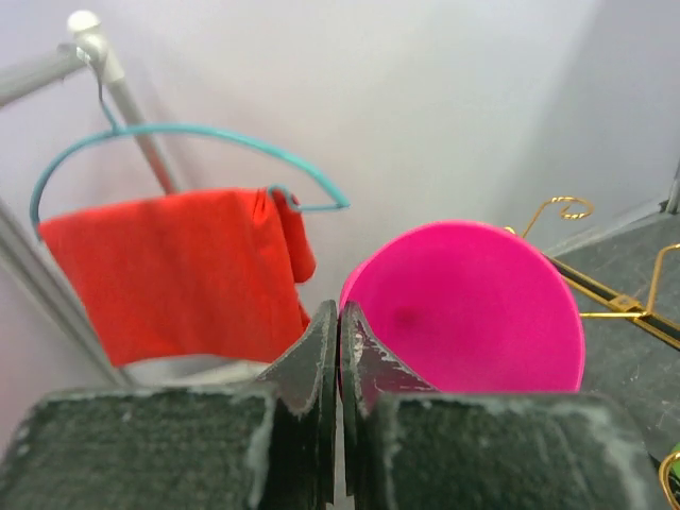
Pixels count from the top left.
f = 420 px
The depth of pixel [201, 27] is 50.2 cm.
Seen from the camera, pixel [85, 240] lies at a depth of 48.3 cm.
Of pixel [312, 147] and pixel [512, 391], the lower depth value goes to pixel [512, 391].
Pixel [607, 385] and pixel [512, 391] sit about 54.3 cm from each other.
